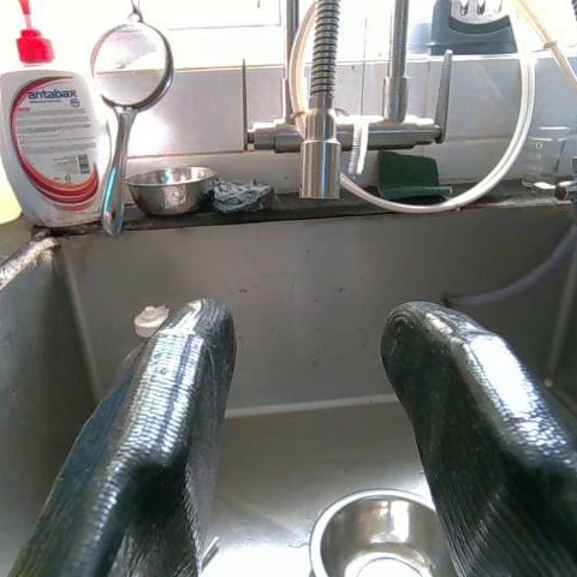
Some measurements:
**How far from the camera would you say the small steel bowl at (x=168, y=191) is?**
43.7 cm

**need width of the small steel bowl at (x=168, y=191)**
7.2 cm

